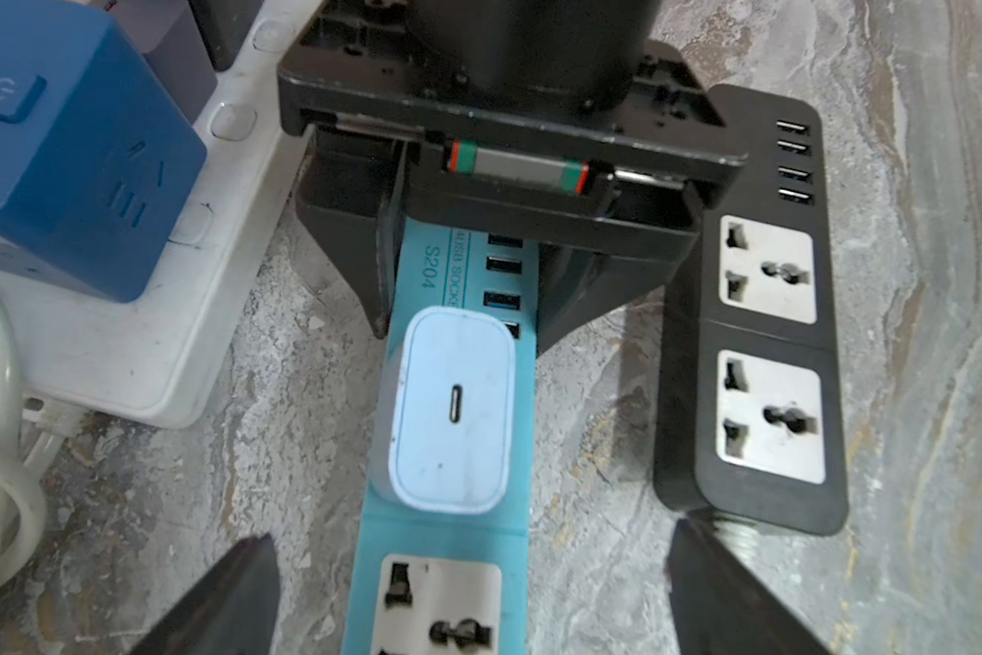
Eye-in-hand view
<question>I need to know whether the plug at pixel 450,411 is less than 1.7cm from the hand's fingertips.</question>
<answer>no</answer>
